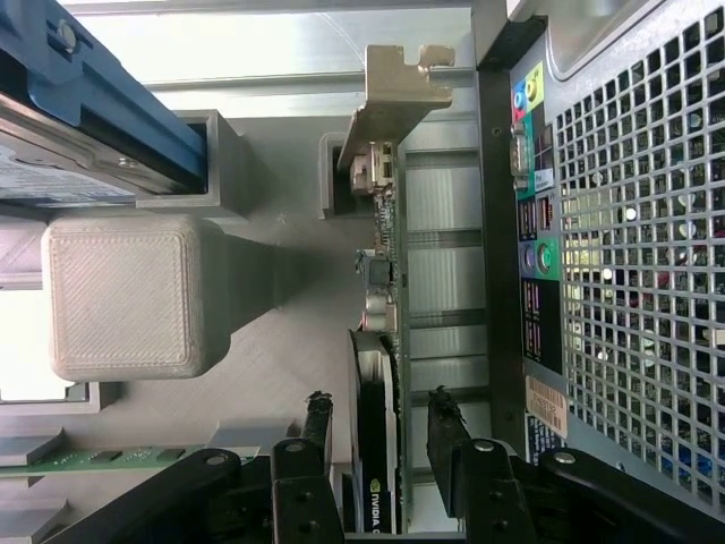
Say whether the graphics card at (x=381, y=273) sits closer to the lens than the point at (x=301, y=156) does.
(A) No
(B) Yes
B
Tell me how far into the scene the point at (x=440, y=365) sits, measured from the camera.
(A) 0.22 meters
(B) 0.36 meters
(C) 0.59 meters
A
Looking at this photo, would you say the point at (x=355, y=389) is nearer to the camera than the point at (x=257, y=389)?
(A) Yes
(B) No
A
How far away does the point at (x=219, y=321) sit from the point where this was shot?
(A) 0.08 meters
(B) 0.05 meters
A
I'd like the distance from the camera to the point at (x=51, y=168).
(A) 0.13 meters
(B) 0.26 meters
A
Range to the point at (x=394, y=278)?
(A) 0.41 meters
(B) 0.29 meters
(C) 0.14 meters
(D) 0.20 meters
C
